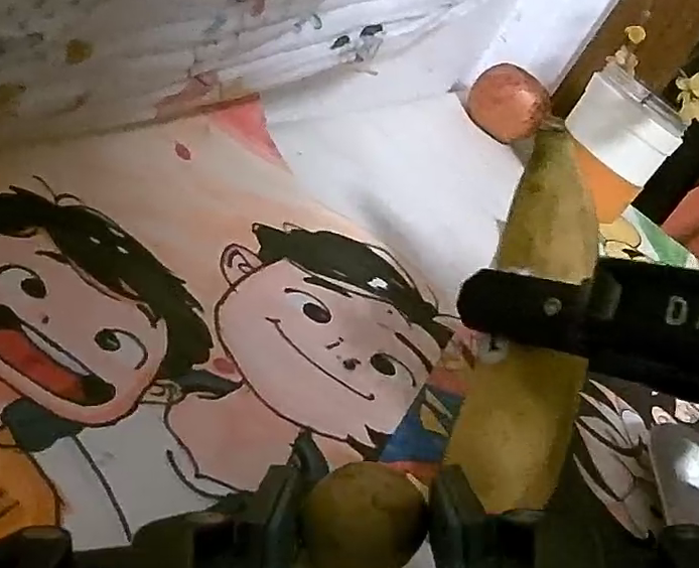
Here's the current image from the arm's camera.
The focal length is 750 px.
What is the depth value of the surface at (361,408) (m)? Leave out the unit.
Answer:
0.216
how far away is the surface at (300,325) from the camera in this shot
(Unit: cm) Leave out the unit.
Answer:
23.4
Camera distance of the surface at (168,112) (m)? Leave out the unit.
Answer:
0.234
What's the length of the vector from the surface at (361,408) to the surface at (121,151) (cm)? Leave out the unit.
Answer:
11.2
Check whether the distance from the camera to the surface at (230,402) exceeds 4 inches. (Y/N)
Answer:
Y
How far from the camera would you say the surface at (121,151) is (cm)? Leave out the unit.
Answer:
23.3
